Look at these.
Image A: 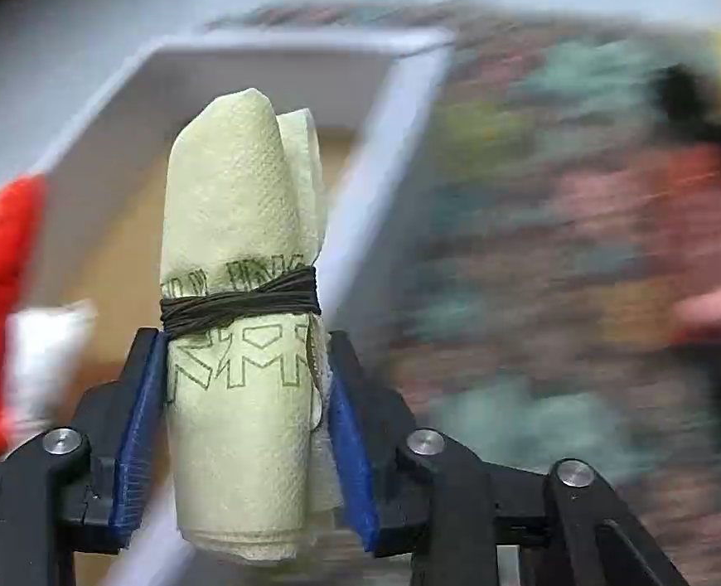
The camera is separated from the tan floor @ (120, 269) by 42.7 centimeters.
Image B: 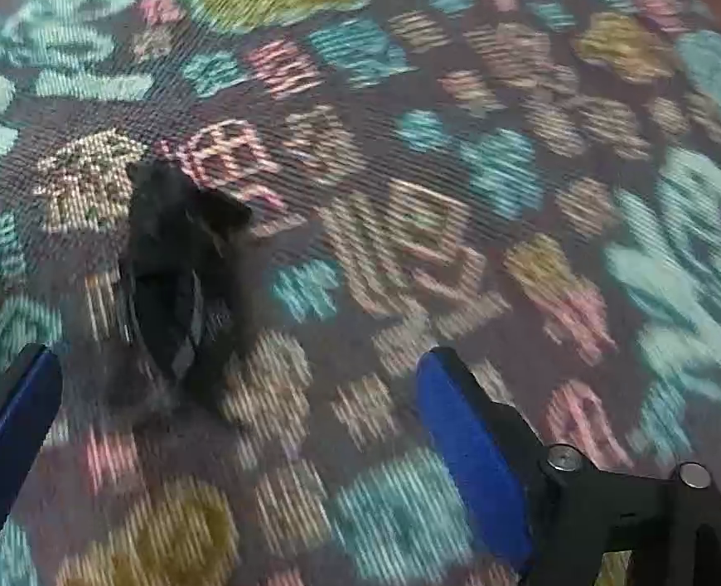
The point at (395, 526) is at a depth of 14.9 centimeters.
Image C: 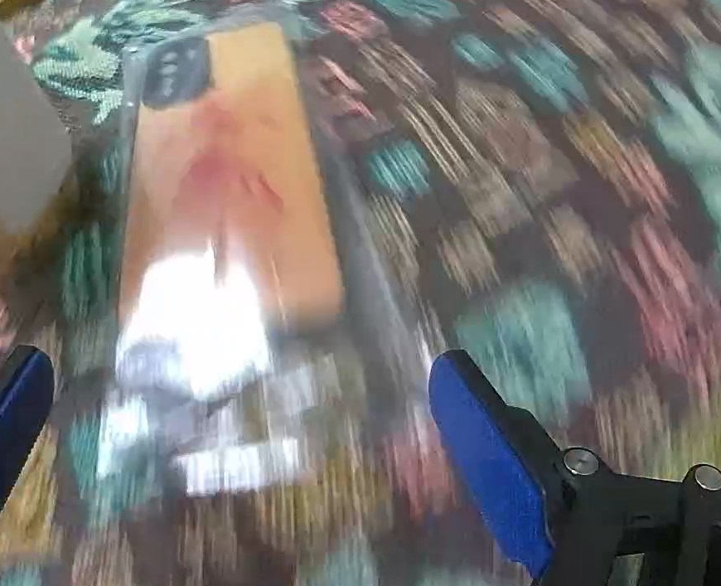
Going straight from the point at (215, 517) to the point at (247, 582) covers 2.1 centimeters.
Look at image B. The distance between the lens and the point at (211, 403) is 15.3 centimeters.
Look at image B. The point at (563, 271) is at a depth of 18.7 centimeters.
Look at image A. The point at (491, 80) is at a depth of 44.6 centimeters.
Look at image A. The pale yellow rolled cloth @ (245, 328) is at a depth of 11.1 centimeters.
